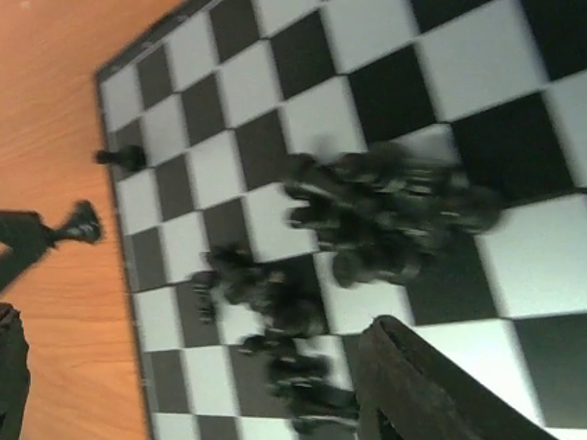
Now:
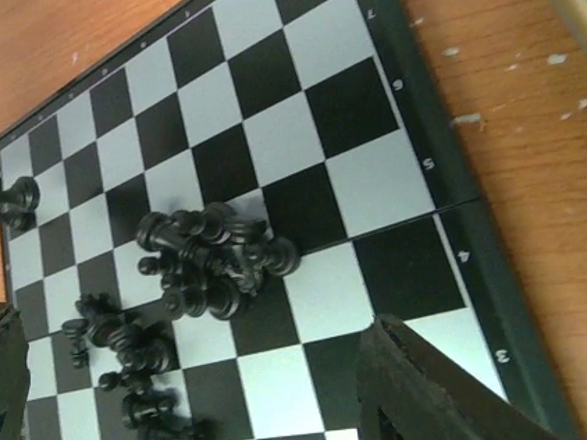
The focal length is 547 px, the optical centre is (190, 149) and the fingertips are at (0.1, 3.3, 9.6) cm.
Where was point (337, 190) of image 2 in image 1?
[568, 124]
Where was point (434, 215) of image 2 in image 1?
out of view
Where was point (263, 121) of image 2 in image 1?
[450, 37]
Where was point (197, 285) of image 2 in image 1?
[360, 242]
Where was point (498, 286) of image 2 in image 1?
out of view
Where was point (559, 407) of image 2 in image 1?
out of view
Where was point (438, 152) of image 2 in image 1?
out of view
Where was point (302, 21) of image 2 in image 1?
out of view
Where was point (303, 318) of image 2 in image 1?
[513, 287]
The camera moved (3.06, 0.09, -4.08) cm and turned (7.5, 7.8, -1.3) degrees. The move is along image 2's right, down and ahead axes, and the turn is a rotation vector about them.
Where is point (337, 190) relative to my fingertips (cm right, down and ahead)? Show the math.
In image 1: (568, 124)
Lens distortion: small
Corrected for the turn = (568, 124) rotated by (-7.5, -7.8, 1.3) degrees = (468, 202)
Shift in x = 468 - 337 = 131 px
Pixels from centre = 468 - 190 = 278 px
Depth = (focal length * move right - pixels from centre * move ahead) / shift = (547 * 3.06 - 278 * (-4.08)) / 131 = (1673.82 - (-1134.24)) / 131 = 2808.06 / 131 = 21.4 cm
Right of the camera = (x - centre x) * depth / focal length = (337 - 190) * 21.4 / 547 = 5.8 cm
Down from the camera = (y - centre y) * depth / focal length = (190 - 149) * 21.4 / 547 = 1.6 cm
Offset = (right, down, depth) - fingertips = (5.8, 1.6, 21.4) - (0.1, 3.3, 9.6) = (5.7, -1.7, 11.8) cm
Between the fingers? no
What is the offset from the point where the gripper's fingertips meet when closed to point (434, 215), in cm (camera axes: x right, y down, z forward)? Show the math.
In image 1: out of view, so can't triangulate
Depth ≈ 18.6 cm
Right of the camera = (x - centre x) * depth / focal length = (434 - 190) * 18.6 / 547 = 8.3 cm
Down from the camera = (y - centre y) * depth / focal length = (215 - 149) * 18.6 / 547 = 2.2 cm
Offset = (right, down, depth) - fingertips = (8.3, 2.2, 18.6) - (0.1, 3.3, 9.6) = (8.2, -1.1, 9.0) cm
Between the fingers? no
